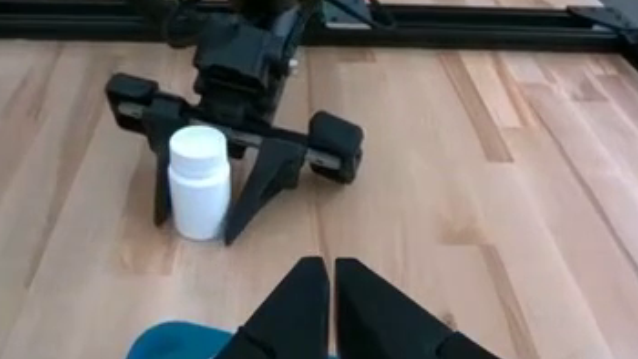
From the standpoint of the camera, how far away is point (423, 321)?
79 mm

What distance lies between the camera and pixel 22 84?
543 millimetres

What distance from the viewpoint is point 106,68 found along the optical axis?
57.7 centimetres

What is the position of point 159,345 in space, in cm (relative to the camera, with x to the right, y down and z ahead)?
(-7.2, 7.5, 26.2)

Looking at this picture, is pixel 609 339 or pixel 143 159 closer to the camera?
pixel 609 339

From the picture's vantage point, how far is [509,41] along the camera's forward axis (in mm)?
656

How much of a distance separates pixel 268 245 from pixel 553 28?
1.500ft

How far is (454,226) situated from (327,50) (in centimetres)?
28.1

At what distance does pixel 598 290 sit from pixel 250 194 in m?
0.24

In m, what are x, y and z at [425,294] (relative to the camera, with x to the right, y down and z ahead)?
(0.067, 0.073, 0.380)

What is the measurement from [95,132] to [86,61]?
0.13 m

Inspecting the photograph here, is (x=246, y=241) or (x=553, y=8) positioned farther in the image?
(x=553, y=8)

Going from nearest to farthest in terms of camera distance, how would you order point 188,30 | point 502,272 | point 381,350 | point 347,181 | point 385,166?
point 381,350, point 502,272, point 347,181, point 385,166, point 188,30

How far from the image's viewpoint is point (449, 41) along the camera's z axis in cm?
65.0

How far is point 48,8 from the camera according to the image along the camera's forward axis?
0.64 m

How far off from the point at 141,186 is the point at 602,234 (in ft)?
1.11

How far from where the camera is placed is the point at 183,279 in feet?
1.22

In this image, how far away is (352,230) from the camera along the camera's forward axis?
421 mm

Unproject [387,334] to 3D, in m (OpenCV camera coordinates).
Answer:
(0.009, 0.020, 0.076)

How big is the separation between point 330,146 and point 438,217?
0.321ft

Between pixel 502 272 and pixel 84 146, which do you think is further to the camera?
pixel 84 146

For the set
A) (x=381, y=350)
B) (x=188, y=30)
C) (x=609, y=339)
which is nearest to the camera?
(x=381, y=350)

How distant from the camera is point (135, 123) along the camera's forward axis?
0.44 m
